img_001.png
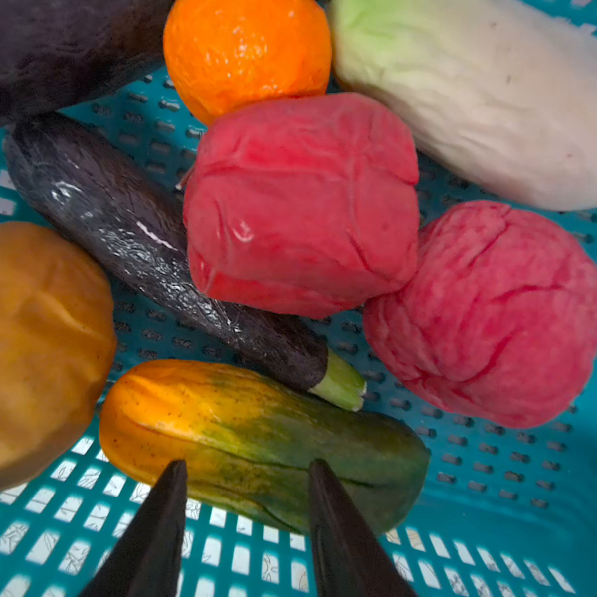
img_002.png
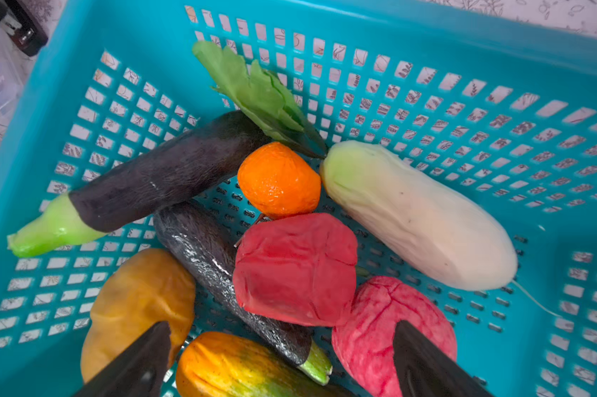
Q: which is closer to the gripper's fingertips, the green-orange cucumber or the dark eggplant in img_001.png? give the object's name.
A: The green-orange cucumber.
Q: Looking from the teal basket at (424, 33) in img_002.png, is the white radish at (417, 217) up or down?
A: Down.
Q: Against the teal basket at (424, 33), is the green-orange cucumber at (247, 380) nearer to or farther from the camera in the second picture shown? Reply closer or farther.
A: Farther.
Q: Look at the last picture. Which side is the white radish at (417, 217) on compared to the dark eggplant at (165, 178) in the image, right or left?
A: Right.
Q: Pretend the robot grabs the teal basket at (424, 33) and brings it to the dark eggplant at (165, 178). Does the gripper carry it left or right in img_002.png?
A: Left.
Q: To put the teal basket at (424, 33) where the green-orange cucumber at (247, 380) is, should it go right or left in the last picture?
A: Left.
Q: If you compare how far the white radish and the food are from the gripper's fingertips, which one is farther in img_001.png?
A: The white radish.
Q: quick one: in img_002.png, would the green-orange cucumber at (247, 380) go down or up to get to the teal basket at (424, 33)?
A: Up.
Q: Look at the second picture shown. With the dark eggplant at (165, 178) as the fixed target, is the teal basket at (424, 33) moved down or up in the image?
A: Down.
